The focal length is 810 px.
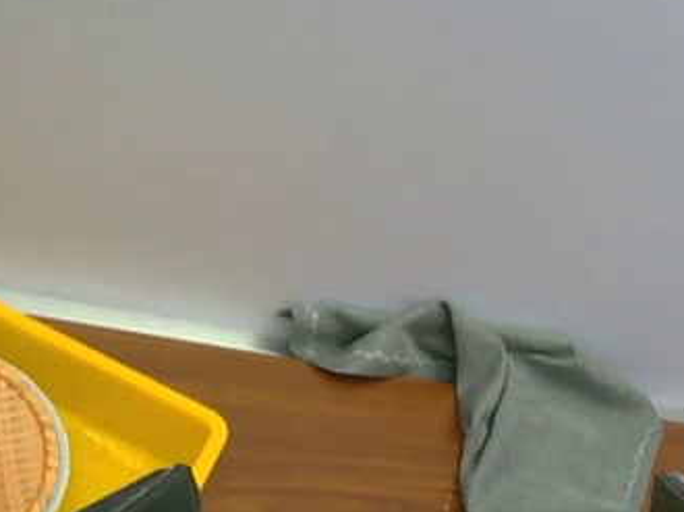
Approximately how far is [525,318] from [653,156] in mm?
216

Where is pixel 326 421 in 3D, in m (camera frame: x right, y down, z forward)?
(-0.013, 0.147, 0.713)

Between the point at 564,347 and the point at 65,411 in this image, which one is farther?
the point at 564,347

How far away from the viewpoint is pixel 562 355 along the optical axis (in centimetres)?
83.7

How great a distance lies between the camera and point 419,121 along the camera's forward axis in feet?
2.08

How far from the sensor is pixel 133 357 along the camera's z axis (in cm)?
68.1

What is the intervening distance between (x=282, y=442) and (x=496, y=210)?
271 millimetres

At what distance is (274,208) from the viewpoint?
67.7 centimetres

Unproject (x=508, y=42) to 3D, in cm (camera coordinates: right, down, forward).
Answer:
(12.2, -15.4, 59.6)

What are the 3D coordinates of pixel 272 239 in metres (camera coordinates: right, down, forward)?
(-0.056, -0.012, 0.698)

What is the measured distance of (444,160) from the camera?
26.12 inches

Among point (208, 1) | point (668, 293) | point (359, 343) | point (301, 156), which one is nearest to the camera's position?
point (208, 1)

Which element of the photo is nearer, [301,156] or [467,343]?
[301,156]

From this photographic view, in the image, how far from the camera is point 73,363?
0.59m

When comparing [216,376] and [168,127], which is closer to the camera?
[168,127]

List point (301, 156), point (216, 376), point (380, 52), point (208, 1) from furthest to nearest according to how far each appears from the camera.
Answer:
point (216, 376) → point (301, 156) → point (380, 52) → point (208, 1)

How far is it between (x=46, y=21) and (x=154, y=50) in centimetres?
6.4

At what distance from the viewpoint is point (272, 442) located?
2.214 ft

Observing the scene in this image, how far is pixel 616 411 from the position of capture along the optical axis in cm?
85.9

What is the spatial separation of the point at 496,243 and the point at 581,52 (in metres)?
0.19

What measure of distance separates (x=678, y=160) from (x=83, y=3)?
480mm

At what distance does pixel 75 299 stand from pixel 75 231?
70mm

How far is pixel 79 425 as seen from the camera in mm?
610
